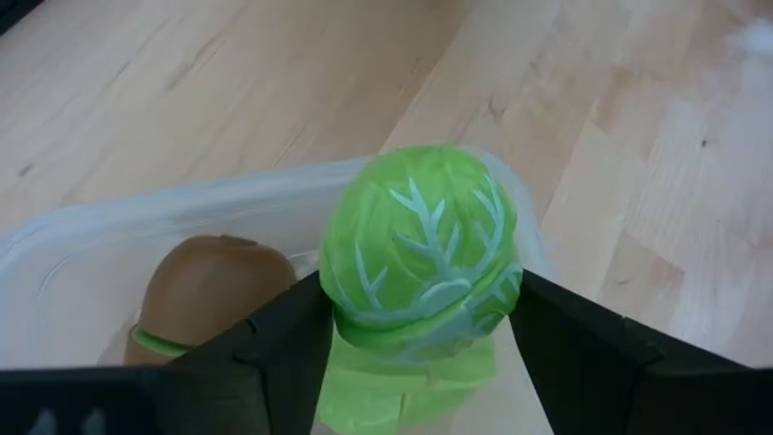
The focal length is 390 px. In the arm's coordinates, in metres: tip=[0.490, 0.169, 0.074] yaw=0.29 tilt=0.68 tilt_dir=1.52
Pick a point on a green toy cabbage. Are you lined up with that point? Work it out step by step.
Green toy cabbage: at (422, 247)
Going straight down, the gripper lands at: (425, 289)
Gap right in the picture ≈ -0.011 m
Gap up in the picture ≈ 0.004 m
Picture right, in the arm's axes = (cos(yaw), sin(yaw)) = (cos(0.29), sin(0.29)) = (0.958, 0.286)
Picture up, in the arm's axes = (-sin(yaw), cos(yaw)) = (-0.286, 0.958)
Move = gap right · picture right + gap up · picture up = -0.011 · (0.958, 0.286) + 0.004 · (-0.286, 0.958) = (-0.012, 0.001) m
New position = tip + move = (0.490, 0.169) + (-0.012, 0.001) = (0.478, 0.170) m
Length of the move = √((-0.012)² + 0.001²) = 0.012 m
Lined up (within 0.02 m)? 0.012 < 0.02, so yes
